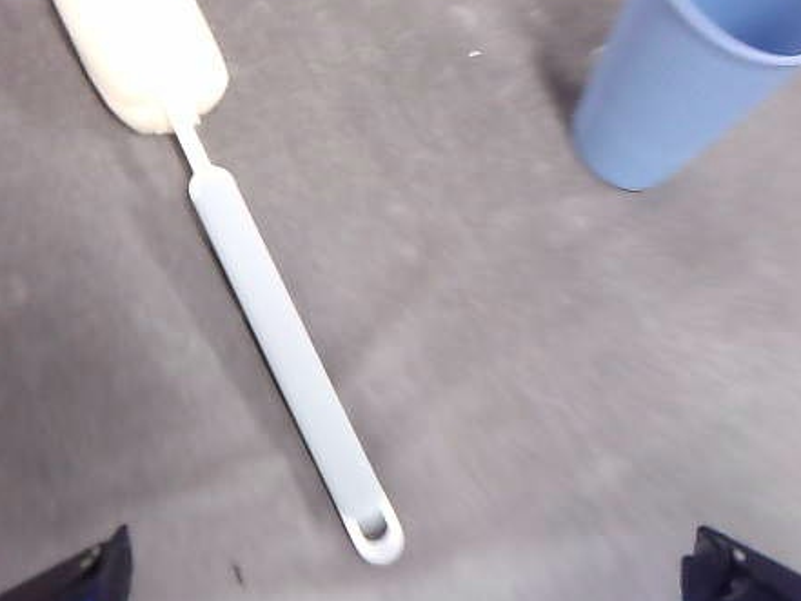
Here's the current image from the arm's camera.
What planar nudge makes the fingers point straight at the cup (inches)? 5.6 right and 3.7 up
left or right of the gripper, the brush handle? left
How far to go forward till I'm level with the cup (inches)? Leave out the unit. 10.4
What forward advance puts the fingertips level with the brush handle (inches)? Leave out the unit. 7.4
